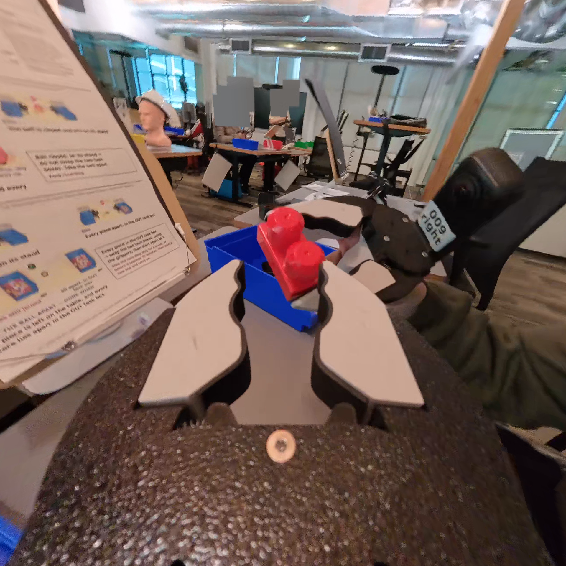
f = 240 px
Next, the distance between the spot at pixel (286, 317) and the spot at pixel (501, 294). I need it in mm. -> Somewhere around 2667 millimetres.
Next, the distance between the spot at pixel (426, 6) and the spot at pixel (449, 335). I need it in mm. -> Somewhere around 6014 millimetres.
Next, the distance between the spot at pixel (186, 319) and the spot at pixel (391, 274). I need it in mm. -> Somewhere around 175 millimetres.
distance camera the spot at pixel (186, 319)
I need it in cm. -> Maybe 8.6 centimetres.
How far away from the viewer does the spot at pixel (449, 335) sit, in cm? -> Roughly 31.3 centimetres from the viewpoint.
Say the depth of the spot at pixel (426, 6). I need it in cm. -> It's 377.8 centimetres away.
